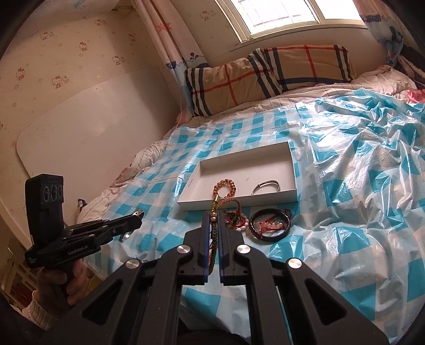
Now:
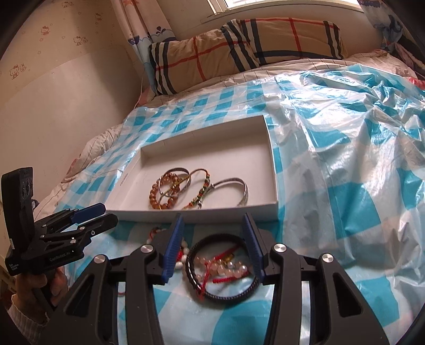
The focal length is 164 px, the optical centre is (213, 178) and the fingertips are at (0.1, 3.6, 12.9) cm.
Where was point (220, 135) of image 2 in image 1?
[259, 155]
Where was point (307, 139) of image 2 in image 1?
[313, 156]
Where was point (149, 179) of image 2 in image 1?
[210, 183]
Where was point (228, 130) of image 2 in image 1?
[265, 151]
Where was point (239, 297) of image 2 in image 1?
[281, 235]
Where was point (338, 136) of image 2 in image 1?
[332, 154]
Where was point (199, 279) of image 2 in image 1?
[258, 231]
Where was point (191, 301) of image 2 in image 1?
[253, 243]
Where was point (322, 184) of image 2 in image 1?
[319, 180]
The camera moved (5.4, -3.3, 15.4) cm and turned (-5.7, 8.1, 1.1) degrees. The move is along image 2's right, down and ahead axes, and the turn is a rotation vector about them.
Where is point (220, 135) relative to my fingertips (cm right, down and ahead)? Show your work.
In image 1: (259, 155)
Lens distortion: too large to triangulate
Estimated depth: about 30.2 cm
Right of the camera = (x - centre x) * depth / focal length = (220 - 213) * 30.2 / 164 = 1.3 cm
Down from the camera = (y - centre y) * depth / focal length = (135 - 178) * 30.2 / 164 = -7.9 cm
Offset = (right, down, depth) - fingertips = (1.3, -7.9, 30.2) - (0.1, 3.6, 12.9) = (1.2, -11.5, 17.3) cm
Would the fingertips close on that exact spot? no
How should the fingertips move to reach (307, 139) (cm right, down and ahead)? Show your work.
In image 1: (313, 156)
Lens distortion: too large to triangulate
Estimated depth: about 18.7 cm
Right of the camera: about 12.5 cm
Down from the camera: about -5.2 cm
Offset = (right, down, depth) - fingertips = (12.5, -5.2, 18.7) - (0.1, 3.6, 12.9) = (12.4, -8.8, 5.8) cm
Would the fingertips close on that exact spot? no
